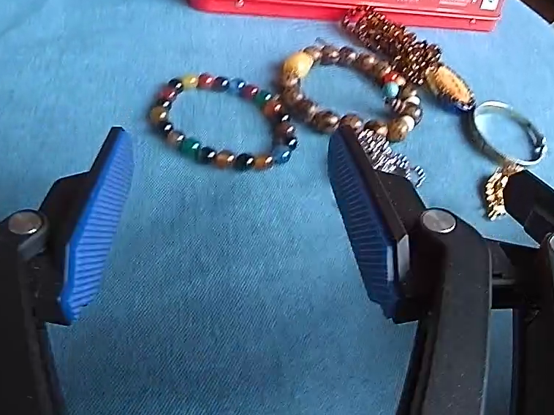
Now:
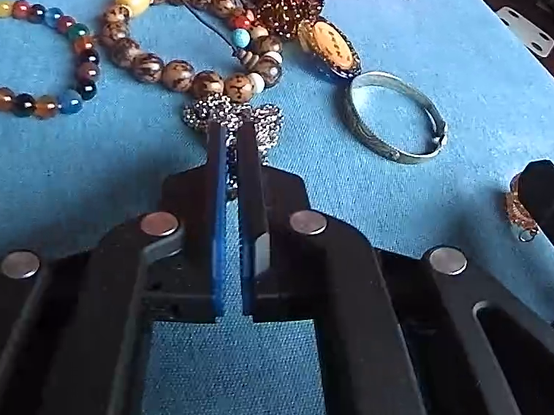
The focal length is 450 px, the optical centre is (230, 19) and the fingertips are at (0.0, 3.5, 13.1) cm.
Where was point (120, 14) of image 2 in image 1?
[294, 78]
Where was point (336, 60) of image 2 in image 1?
[458, 97]
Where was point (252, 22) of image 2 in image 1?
[391, 74]
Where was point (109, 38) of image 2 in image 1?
[291, 100]
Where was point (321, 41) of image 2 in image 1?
[445, 83]
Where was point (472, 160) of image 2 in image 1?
out of view
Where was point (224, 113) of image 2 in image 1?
[397, 150]
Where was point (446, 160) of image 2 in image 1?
[546, 164]
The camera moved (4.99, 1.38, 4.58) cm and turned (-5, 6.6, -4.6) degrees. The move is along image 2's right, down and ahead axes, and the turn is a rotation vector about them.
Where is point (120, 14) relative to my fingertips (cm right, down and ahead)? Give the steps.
Same point in image 1: (294, 78)
Lens distortion: small
With the camera's turn undone = (294, 78) rotated by (5, -6.6, 4.6) degrees = (238, 41)
Disparity in x = 238 − 120 = 118 px
Pixels from centre = 238 − 230 = 8 px
Depth = (focal length × move right − pixels from centre × move ahead) ÷ disparity = (450 × 4.99 − 8 × 4.58) ÷ 118 = (2245.5 − 36.64) ÷ 118 = 2208.86 ÷ 118 = 18.7 cm
Right of the camera = (x − centre x) × depth ÷ focal length = (120 − 230) × 18.7 ÷ 450 = -4.6 cm
Down from the camera = (y − centre y) × depth ÷ focal length = (14 − 19) × 18.7 ÷ 450 = -0.2 cm
Offset = (right, down, depth) − fingertips = (-4.6, -0.2, 18.7) − (0.0, 3.5, 13.1) = (-4.6, -3.7, 5.6) cm
Between the fingers? no
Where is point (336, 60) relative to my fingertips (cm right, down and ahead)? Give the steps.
Same point in image 1: (458, 97)
Lens distortion: too large to triangulate
Depth ≈ 19.3 cm
Right of the camera ≈ 4.7 cm
Down from the camera ≈ 1.8 cm
Offset = (right, down, depth) − fingertips = (4.7, 1.8, 19.3) − (0.0, 3.5, 13.1) = (4.7, -1.7, 6.2) cm
Between the fingers? no
